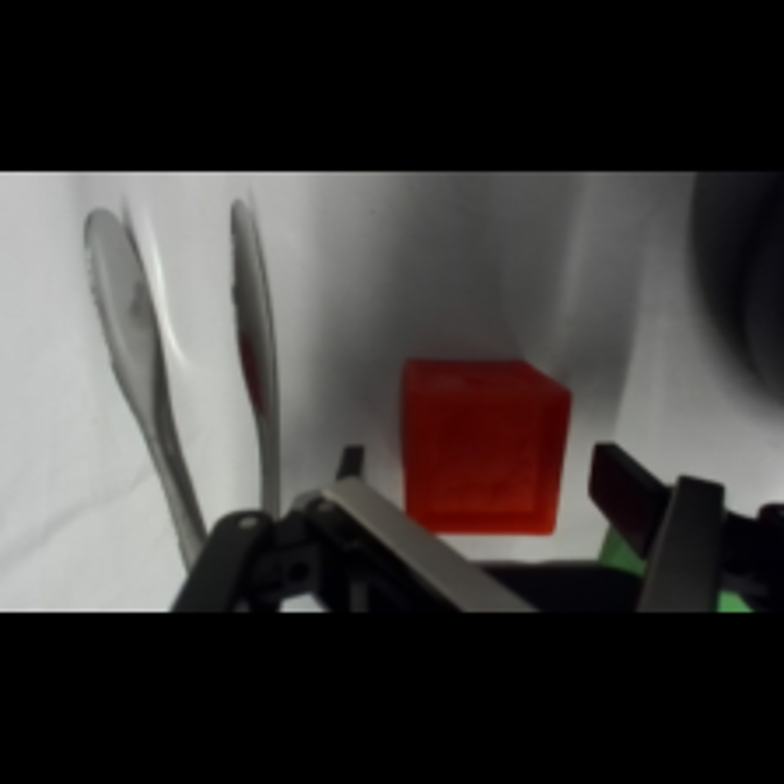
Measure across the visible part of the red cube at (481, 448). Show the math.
Actual size ≈ 5.7 cm
Edges: (404, 448), (565, 448)
Size in pixels = 565 - 404 = 161 px
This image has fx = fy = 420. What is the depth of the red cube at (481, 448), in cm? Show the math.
Distance = focal length × actual size / size in pixels = 420 × 5.7 / 161 = 14.9 cm
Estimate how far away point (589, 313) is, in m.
0.185
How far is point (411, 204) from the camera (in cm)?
17.3
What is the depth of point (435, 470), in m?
0.151
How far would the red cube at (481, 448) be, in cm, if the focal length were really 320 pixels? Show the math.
Distance = focal length × actual size / size in pixels = 320 × 5.7 / 161 = 11.3 cm
